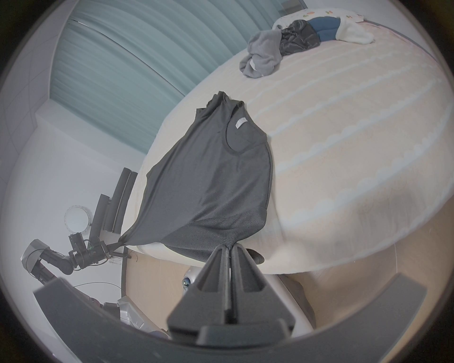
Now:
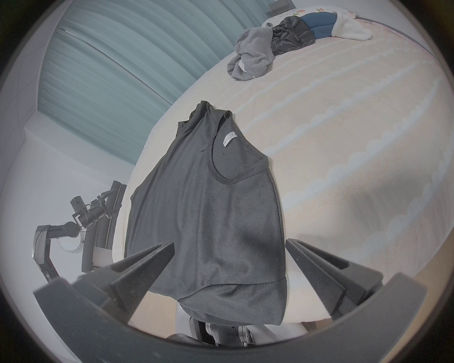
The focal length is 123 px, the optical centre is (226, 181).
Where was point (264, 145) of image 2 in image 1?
[266, 129]
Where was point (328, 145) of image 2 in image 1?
[312, 129]
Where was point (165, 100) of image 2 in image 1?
[178, 90]
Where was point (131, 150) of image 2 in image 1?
[142, 137]
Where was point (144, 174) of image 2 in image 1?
[159, 156]
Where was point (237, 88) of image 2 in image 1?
[249, 84]
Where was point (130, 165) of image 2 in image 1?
[141, 153]
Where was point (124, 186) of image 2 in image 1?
[134, 173]
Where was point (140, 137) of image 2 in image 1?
[152, 124]
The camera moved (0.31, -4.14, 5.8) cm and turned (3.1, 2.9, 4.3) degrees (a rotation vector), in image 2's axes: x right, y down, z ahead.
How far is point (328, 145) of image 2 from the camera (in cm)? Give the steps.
Match in image 1: (312, 129)
Lens distortion: too large to triangulate
Depth ≈ 11.5 cm
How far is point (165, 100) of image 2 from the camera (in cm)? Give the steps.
Match in image 1: (178, 90)
Lens distortion: too large to triangulate
Depth ≈ 129.2 cm
